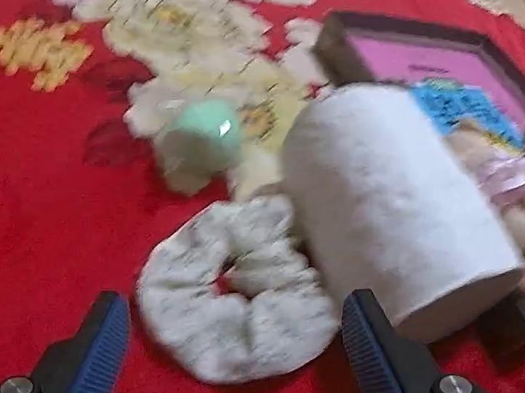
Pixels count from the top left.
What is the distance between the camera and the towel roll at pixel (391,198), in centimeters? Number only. 18.8
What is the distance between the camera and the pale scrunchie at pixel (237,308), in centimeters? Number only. 19.9
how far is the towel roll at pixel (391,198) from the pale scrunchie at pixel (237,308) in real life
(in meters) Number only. 0.084
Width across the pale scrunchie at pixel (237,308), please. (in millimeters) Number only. 81
